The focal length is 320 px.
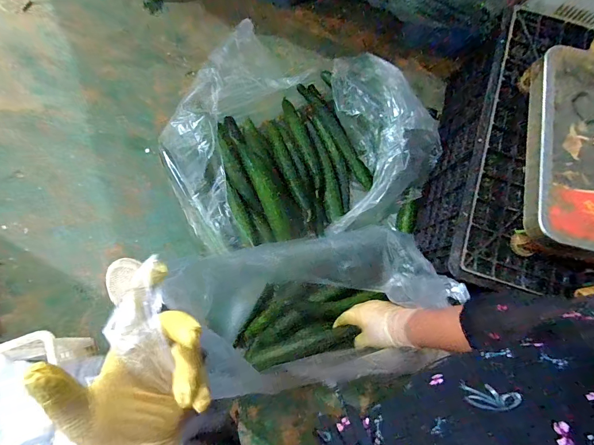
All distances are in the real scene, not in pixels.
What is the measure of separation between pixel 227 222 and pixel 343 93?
0.381m

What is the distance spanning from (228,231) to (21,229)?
1.723 ft

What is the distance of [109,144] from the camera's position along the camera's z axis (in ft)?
2.629

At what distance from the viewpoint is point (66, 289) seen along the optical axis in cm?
70.9

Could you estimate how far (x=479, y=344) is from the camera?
1.671 feet

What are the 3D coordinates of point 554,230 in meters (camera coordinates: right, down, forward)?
(0.367, 0.012, 0.460)

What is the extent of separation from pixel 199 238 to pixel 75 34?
2.277ft

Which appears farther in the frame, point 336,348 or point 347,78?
point 347,78

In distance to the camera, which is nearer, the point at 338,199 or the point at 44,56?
the point at 338,199

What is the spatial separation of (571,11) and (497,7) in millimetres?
249

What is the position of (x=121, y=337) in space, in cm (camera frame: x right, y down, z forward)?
(-14.5, 9.5, 26.7)

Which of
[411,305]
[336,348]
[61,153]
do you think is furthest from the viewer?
[61,153]

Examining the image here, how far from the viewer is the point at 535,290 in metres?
0.540

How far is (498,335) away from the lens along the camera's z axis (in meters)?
0.510

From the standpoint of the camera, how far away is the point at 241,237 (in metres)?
0.610

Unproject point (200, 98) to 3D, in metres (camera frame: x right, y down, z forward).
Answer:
(-0.179, -0.229, 0.598)

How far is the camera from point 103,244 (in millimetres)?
749

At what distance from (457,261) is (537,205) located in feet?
0.468

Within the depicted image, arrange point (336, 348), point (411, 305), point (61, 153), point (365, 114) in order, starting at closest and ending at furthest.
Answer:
1. point (411, 305)
2. point (336, 348)
3. point (365, 114)
4. point (61, 153)

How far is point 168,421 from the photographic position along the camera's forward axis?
0.276 metres

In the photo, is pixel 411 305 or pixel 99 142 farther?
pixel 99 142

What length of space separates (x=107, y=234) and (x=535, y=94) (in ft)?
2.946

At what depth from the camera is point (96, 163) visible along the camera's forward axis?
0.788 m
